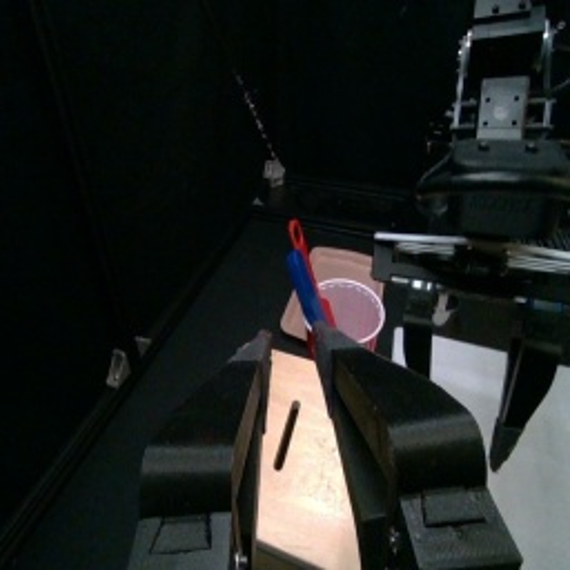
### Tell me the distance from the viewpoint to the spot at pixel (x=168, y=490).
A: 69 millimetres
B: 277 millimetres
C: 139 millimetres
A: 69 millimetres

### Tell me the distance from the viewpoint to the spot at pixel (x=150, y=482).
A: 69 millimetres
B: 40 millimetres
A: 69 millimetres

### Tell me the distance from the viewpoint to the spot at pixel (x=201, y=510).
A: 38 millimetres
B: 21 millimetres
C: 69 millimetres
C: 69 millimetres

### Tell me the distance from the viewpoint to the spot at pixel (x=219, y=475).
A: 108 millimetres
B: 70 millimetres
B: 70 millimetres

